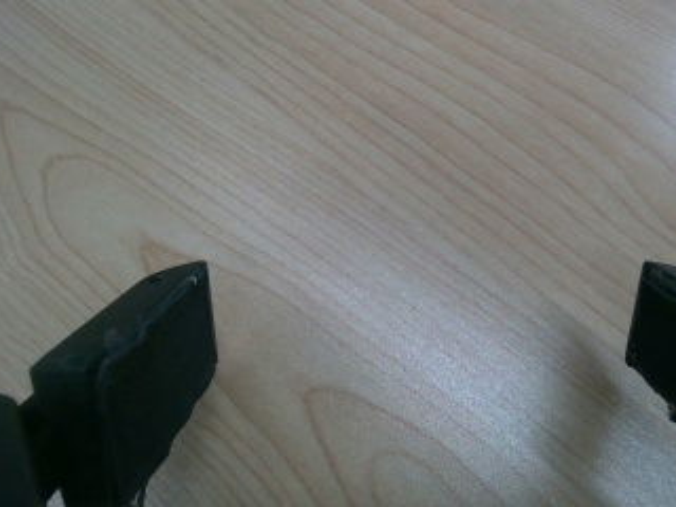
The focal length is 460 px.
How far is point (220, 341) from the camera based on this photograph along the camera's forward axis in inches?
4.37

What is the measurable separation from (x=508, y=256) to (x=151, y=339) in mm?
86

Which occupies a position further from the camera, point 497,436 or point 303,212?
point 303,212

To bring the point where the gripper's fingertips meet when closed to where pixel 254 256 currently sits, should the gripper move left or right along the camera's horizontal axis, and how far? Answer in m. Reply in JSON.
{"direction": "left", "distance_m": 0.040}

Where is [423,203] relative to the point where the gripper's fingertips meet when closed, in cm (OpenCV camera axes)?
(0.5, -2.0, 1.3)

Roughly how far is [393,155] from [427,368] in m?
0.062

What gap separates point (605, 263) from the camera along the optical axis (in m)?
0.113

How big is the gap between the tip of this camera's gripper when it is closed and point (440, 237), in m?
0.016

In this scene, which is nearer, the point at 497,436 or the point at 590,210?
the point at 497,436

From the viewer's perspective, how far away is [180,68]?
152mm

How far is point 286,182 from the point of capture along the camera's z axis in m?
0.130

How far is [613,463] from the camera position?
0.093m

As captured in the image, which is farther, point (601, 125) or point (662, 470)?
point (601, 125)

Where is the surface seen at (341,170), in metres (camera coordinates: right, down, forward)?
(0.001, -0.024, 0.131)

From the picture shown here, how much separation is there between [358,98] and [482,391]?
3.69 inches

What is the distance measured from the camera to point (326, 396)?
10.4 centimetres

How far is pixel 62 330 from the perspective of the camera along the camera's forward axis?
0.114 metres

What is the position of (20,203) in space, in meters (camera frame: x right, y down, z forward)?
(-0.085, -0.013, 0.131)

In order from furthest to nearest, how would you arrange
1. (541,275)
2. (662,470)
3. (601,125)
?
(601,125), (541,275), (662,470)

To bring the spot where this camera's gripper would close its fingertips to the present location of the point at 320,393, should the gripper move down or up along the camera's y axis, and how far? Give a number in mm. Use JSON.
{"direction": "down", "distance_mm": 25}

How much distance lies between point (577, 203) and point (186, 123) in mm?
116

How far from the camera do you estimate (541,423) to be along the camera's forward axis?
98 mm

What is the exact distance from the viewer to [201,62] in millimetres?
153

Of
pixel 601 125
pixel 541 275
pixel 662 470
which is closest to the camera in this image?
pixel 662 470

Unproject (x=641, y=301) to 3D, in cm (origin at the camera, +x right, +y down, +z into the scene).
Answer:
(5.4, 0.9, 7.7)

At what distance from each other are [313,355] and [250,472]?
2.7 centimetres
